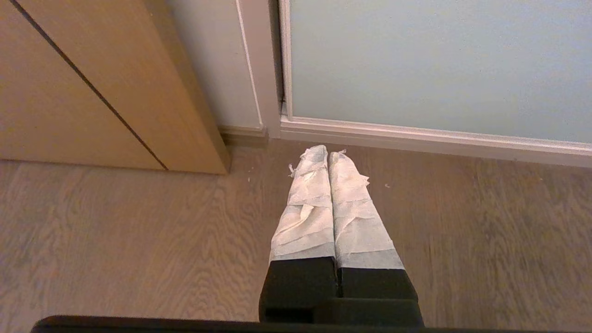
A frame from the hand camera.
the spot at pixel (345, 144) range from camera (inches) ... 31.4
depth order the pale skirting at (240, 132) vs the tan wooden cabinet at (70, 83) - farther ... pale skirting
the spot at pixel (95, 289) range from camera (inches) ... 25.4
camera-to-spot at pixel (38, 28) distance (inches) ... 14.4
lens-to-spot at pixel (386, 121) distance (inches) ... 28.9
